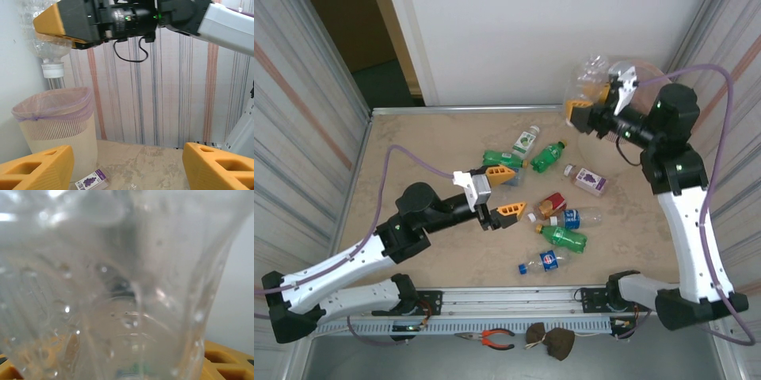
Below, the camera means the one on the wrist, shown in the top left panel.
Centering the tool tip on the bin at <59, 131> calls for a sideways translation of 207 mm left.
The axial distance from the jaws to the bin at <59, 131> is 309 mm.
